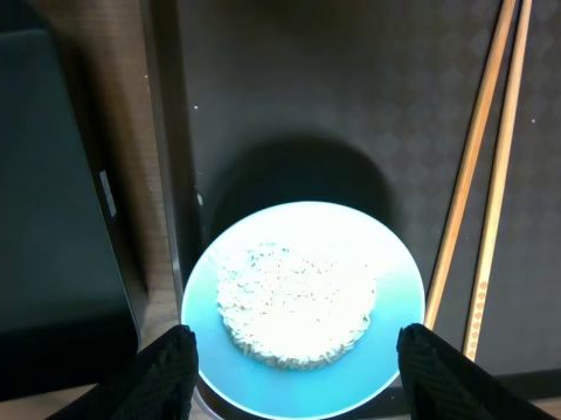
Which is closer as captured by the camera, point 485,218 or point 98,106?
point 98,106

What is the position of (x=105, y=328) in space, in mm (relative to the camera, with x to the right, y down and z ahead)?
(-105, 71, 230)

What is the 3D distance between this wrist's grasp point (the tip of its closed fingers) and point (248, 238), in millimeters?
119

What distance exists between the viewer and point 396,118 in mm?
211

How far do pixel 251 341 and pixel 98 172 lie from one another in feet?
0.415

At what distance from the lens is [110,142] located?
0.205m

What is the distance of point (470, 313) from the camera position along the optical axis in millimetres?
244

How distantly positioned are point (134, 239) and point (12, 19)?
0.121m

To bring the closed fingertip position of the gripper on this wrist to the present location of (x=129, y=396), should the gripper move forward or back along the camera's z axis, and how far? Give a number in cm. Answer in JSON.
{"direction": "back", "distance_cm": 3.4}

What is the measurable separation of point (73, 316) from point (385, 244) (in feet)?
0.608

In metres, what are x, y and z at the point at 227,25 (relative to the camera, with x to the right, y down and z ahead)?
(-0.027, -0.095, 0.194)

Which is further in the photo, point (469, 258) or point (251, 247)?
point (469, 258)

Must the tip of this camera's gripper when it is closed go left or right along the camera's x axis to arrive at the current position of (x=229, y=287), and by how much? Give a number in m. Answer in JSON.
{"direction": "left", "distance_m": 0.032}

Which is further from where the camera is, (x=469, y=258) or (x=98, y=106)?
(x=469, y=258)

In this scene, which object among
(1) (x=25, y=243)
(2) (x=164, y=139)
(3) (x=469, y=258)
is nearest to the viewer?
(2) (x=164, y=139)

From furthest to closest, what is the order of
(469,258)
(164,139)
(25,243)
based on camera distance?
1. (469,258)
2. (25,243)
3. (164,139)

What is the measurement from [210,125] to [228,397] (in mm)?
145

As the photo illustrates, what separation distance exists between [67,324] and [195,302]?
0.297 feet

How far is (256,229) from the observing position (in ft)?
0.682

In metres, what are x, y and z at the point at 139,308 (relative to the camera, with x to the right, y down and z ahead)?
(-0.078, 0.055, 0.213)

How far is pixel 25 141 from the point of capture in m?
0.201

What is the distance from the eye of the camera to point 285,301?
0.221 m

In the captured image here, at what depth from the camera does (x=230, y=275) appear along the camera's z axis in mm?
216

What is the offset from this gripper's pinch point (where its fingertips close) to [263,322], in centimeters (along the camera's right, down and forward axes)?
(-1.3, 3.2, 12.7)

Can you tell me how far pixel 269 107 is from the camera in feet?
0.674

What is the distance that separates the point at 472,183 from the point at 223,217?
149 millimetres

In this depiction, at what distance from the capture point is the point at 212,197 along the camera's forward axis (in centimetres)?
21.5
